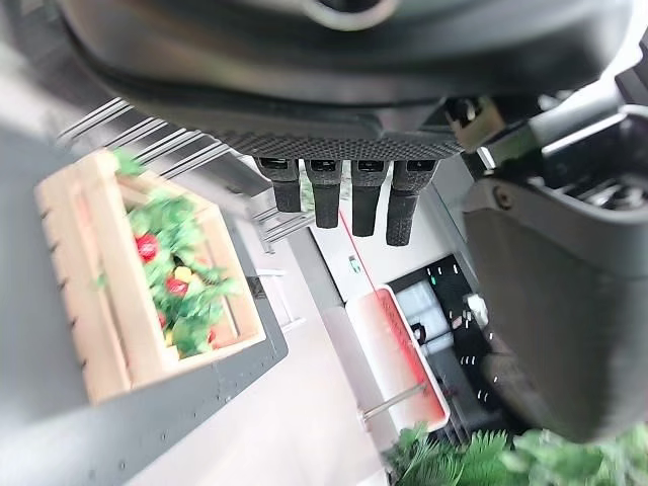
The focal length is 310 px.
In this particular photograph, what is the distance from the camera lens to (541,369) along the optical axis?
2.92 inches

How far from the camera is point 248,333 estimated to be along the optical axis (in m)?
0.710

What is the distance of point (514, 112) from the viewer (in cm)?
5.3

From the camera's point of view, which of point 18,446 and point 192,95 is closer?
point 192,95

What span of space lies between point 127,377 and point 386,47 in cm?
51.5

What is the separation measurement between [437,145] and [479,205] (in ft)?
0.054

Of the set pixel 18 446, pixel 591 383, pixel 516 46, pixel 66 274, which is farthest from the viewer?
pixel 66 274

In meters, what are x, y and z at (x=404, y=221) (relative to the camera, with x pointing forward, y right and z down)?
(0.155, 0.032, -0.016)

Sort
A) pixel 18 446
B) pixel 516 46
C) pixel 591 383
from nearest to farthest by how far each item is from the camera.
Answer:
pixel 516 46 < pixel 591 383 < pixel 18 446

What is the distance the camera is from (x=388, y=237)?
170 mm

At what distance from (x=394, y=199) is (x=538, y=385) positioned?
94mm

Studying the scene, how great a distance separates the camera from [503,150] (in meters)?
0.060

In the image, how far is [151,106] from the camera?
0.178 feet

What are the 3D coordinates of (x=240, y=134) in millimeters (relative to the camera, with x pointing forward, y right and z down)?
(67, -22, -26)

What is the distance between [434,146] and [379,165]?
0.112ft

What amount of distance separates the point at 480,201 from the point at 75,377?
576 millimetres

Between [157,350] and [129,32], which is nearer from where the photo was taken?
[129,32]

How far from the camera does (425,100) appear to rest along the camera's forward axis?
0.052 metres

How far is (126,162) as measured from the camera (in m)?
0.528

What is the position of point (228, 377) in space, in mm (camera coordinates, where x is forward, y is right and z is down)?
(748, -277, 302)

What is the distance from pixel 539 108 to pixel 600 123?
0.033 feet

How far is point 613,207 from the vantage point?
5.3 centimetres

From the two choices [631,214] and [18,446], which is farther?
[18,446]
